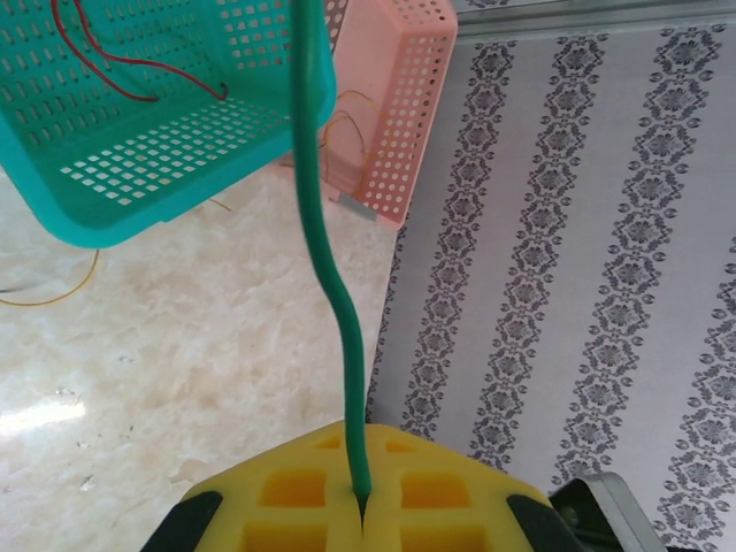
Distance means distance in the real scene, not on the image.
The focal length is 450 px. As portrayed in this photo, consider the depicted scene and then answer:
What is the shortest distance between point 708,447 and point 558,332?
230 millimetres

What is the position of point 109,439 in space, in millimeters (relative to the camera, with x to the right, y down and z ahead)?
(-230, 147, 411)

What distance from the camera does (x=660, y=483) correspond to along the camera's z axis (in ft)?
2.002

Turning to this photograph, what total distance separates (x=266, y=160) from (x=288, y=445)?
1.008 feet

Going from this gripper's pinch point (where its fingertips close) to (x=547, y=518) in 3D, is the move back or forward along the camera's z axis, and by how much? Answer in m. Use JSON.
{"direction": "back", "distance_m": 0.035}

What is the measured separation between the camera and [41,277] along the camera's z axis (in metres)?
0.337

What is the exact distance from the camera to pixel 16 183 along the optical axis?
22.6 centimetres

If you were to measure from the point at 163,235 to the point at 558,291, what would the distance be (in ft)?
1.824

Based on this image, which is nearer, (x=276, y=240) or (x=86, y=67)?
(x=86, y=67)

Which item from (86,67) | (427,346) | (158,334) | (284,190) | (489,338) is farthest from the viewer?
(427,346)

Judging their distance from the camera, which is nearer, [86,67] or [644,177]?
[86,67]

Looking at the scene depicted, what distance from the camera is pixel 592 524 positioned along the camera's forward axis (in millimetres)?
200

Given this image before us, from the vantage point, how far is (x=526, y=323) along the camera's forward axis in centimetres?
71.2

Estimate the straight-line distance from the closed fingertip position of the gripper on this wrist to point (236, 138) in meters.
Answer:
0.315

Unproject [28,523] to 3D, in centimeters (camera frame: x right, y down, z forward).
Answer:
(-27.3, 20.0, 36.8)

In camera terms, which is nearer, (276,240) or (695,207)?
(276,240)

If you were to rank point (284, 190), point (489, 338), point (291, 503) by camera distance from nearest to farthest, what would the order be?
1. point (291, 503)
2. point (284, 190)
3. point (489, 338)

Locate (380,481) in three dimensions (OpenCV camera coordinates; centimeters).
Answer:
(0.3, 3.0, 6.8)

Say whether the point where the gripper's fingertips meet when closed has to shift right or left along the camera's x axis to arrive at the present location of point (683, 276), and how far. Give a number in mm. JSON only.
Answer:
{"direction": "right", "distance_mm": 429}

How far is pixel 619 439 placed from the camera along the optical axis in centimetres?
63.9

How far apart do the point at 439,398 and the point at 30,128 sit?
685 mm

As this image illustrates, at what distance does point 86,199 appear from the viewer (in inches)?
11.20

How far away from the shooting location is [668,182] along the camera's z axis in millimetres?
604

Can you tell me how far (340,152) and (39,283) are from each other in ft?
1.207

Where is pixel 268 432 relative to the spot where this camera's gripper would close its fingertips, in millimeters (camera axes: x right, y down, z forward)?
(-121, 167, 499)

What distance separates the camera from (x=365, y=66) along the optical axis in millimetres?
584

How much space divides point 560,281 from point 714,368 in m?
0.218
